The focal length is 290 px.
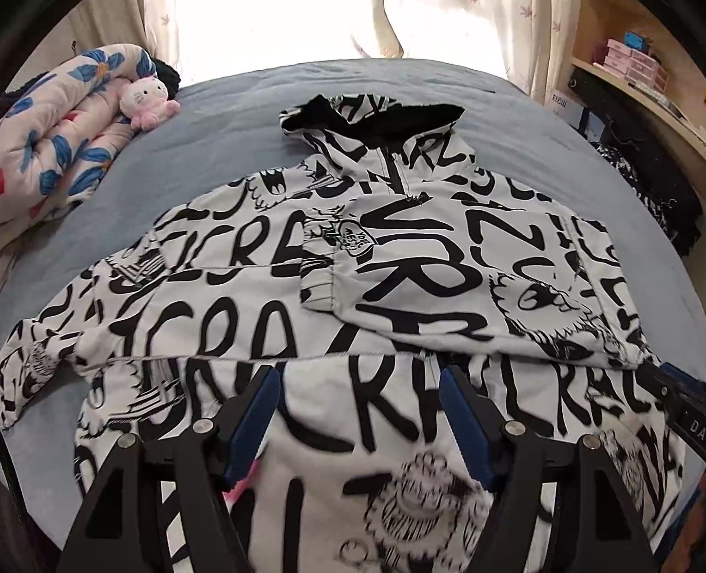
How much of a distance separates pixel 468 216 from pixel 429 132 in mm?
181

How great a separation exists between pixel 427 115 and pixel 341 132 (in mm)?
141

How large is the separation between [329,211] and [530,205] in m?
0.289

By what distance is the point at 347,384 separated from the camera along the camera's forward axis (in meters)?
0.200

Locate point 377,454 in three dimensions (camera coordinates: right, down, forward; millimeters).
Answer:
(16, 111, 164)

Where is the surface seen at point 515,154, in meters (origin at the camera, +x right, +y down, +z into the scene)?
(0.306, -0.254, 0.435)

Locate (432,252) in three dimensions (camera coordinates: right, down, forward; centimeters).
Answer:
(7.4, -3.2, 26.1)

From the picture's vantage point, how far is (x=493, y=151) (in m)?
0.433

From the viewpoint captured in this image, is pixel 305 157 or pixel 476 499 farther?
pixel 305 157

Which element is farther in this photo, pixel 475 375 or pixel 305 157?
pixel 305 157

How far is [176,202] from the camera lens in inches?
14.76

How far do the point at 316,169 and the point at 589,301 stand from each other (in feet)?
1.278

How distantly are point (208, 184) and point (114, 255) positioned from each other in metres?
0.185

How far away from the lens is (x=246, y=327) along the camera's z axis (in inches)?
9.21

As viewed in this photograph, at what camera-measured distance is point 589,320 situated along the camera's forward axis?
0.701 feet

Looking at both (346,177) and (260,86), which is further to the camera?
(260,86)

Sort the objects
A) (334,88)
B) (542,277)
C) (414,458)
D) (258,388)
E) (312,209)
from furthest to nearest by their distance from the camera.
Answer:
(334,88)
(312,209)
(542,277)
(414,458)
(258,388)

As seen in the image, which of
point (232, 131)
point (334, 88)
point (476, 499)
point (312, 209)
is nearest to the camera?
point (476, 499)

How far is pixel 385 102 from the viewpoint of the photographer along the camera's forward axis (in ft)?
1.579

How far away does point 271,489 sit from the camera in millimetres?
144

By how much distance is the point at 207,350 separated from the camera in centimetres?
21.8

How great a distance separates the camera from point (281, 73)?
790mm

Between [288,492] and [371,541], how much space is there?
61 millimetres
